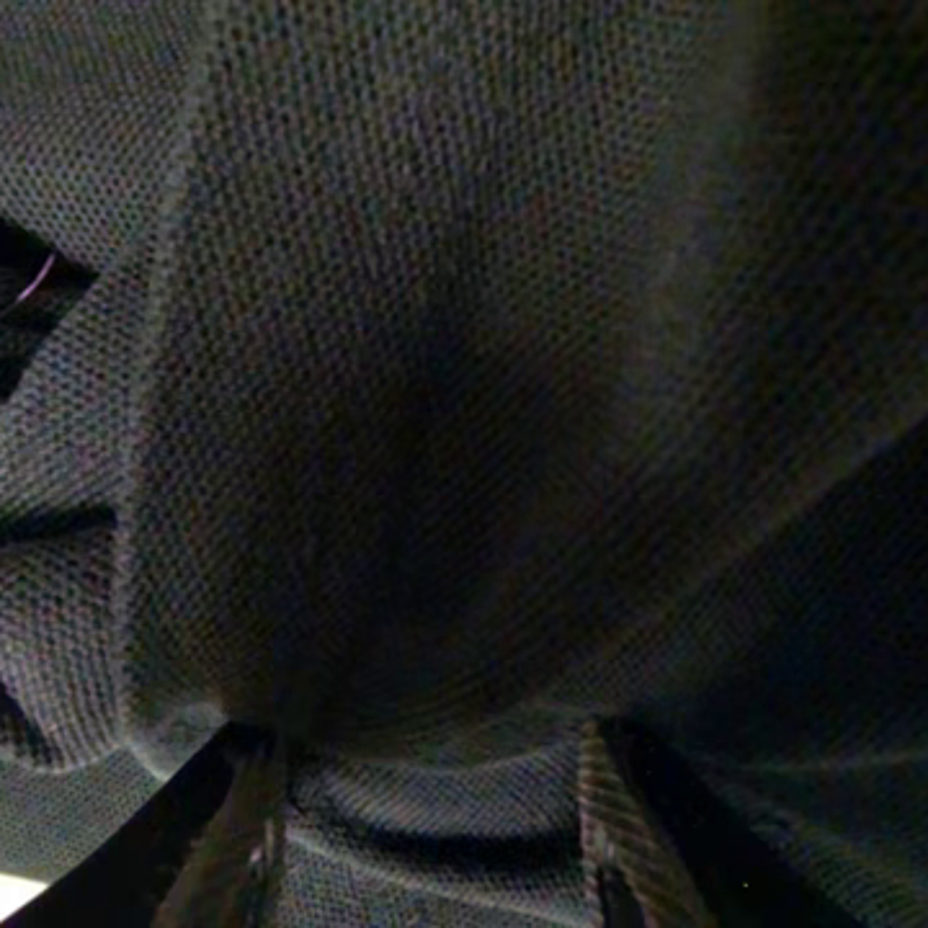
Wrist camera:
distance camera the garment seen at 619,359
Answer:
Roughly 6.8 cm from the viewpoint.
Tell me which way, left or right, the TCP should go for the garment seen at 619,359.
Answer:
Right!
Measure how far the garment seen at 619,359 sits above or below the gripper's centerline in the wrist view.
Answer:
Roughly 5.0 cm up.
